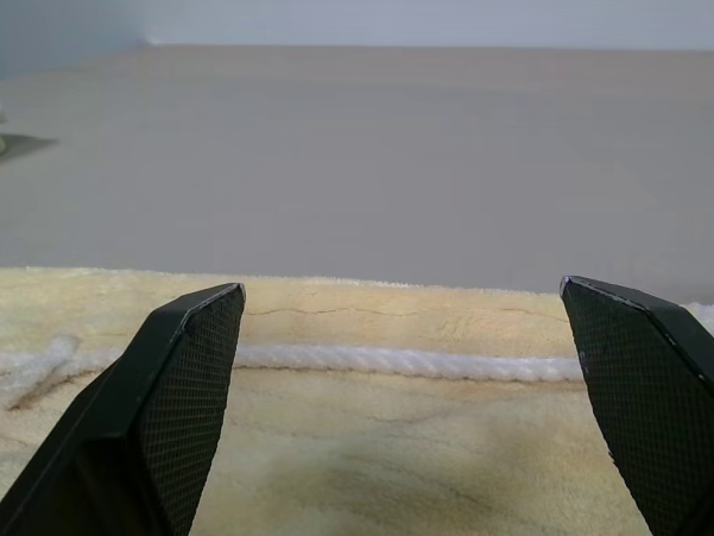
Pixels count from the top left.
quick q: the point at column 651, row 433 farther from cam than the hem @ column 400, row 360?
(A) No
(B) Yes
A
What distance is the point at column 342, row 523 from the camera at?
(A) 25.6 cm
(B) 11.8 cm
B
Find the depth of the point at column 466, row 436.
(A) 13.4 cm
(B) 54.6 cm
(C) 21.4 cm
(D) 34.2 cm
A
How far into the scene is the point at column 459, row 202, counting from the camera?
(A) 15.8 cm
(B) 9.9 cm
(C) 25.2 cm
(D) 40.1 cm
C
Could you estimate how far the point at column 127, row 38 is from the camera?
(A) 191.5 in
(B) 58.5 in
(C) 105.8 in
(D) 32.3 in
D
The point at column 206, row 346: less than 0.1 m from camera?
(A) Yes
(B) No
A
